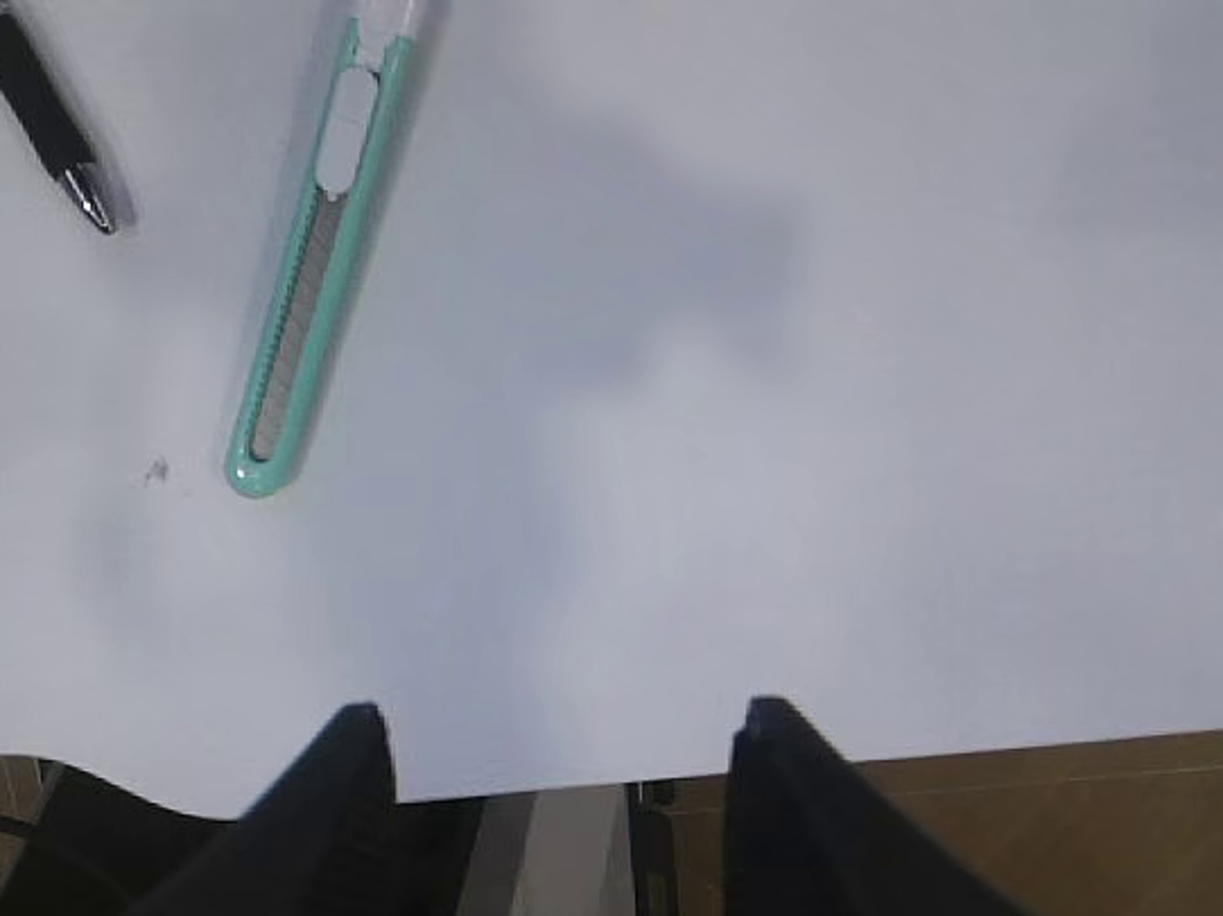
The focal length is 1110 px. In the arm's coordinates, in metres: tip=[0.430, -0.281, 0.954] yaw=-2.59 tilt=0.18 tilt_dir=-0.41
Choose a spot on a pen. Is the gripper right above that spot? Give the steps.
Pen: at (7, 55)
Going straight down, the gripper lands at: (610, 420)
Error right in the image ≈ -0.143 m
Error up in the image ≈ 0.084 m
Image right, in the arm's axes = (cos(yaw), sin(yaw)) = (cos(-2.59), sin(-2.59)) = (-0.852, -0.524)
Image up, in the arm's axes = (-sin(yaw), cos(yaw)) = (0.524, -0.852)
Move = error right × image right + error up × image up = -0.143 × (-0.852, -0.524) + 0.084 × (0.524, -0.852) = (0.166, 0.003) m
Target = tip + move = (0.430, -0.281) + (0.166, 0.003) = (0.596, -0.278) m
Distance to move = √(0.166² + 0.003²) = 0.166 m
Lined up (within 0.02 m)? 0.166 ≥ 0.02, so no
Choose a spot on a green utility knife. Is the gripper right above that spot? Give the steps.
Green utility knife: at (315, 288)
Going straight down, the gripper lands at: (610, 420)
Error right in the image ≈ -0.072 m
Error up in the image ≈ 0.032 m
Image right, in the arm's axes = (cos(yaw), sin(yaw)) = (cos(-2.59), sin(-2.59)) = (-0.852, -0.524)
Image up, in the arm's axes = (-sin(yaw), cos(yaw)) = (0.524, -0.852)
Move = error right × image right + error up × image up = -0.072 × (-0.852, -0.524) + 0.032 × (0.524, -0.852) = (0.078, 0.010) m
Target = tip + move = (0.430, -0.281) + (0.078, 0.010) = (0.508, -0.271) m
Distance to move = √(0.078² + 0.010²) = 0.079 m
Lined up (within 0.02 m)? 0.079 ≥ 0.02, so no
